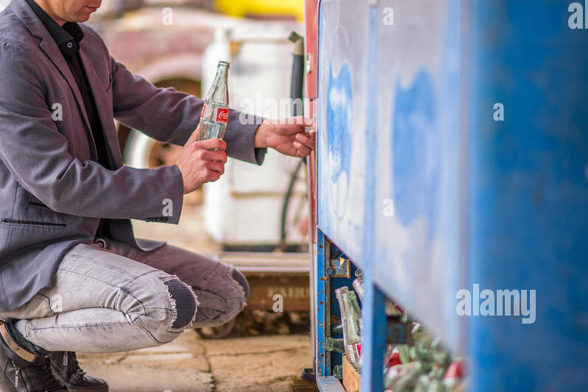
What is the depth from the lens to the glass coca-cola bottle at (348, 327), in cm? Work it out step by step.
Opposite edges: (345, 286), (358, 369)
True size across the view ≈ 28.7 cm
Apparent size = √((358 - 345)² + (369 - 286)²) = 84 px
Focal length ≈ 940 px
Distance = focal length · true size / apparent size = 940 · 28.7 / 84 = 321.2 cm
